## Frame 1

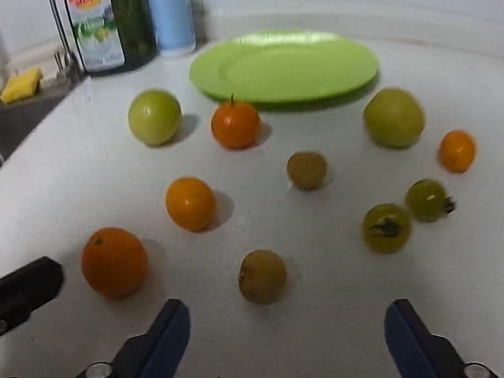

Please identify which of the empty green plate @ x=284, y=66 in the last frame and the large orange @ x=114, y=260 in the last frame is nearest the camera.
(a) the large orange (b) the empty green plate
(a)

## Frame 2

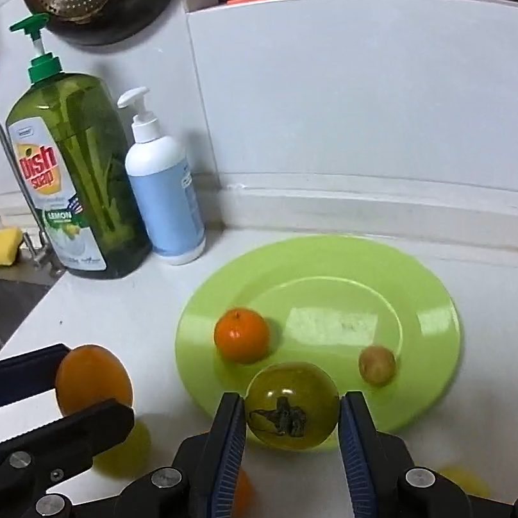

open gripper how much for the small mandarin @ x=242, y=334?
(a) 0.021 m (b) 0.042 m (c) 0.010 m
(b)

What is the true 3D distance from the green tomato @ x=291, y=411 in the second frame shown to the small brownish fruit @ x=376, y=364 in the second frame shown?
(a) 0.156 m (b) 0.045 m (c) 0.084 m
(a)

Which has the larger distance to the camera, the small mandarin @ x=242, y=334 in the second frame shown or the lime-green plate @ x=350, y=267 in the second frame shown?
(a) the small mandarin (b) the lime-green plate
(b)

